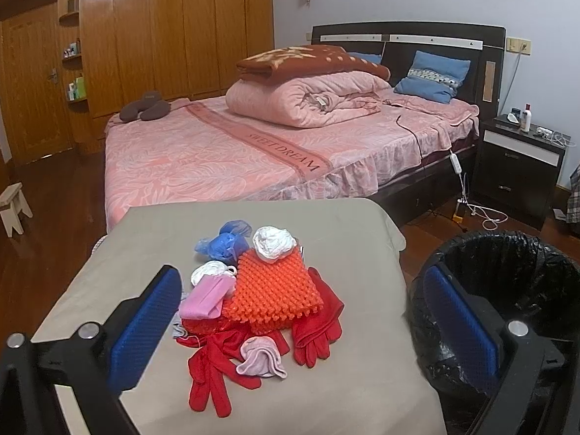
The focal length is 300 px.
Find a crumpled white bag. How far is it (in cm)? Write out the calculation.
Position in the image: (274, 244)
Opposite edges: (257, 255), (286, 230)
Size in the image = √((286 - 257)² + (255 - 230)²) = 38 px
Actual size ≈ 5.0 cm
Depth = focal length · actual size / size in the image = 300 · 5.0 / 38 = 39.5 cm
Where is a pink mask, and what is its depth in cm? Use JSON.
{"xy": [204, 300], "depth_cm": 30.3}
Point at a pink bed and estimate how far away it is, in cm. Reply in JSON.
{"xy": [253, 150], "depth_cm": 111.4}
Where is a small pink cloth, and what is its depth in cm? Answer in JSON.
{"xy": [261, 359], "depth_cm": 28.9}
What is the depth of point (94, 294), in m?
0.380
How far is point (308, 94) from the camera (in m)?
1.312
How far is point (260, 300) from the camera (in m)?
0.320
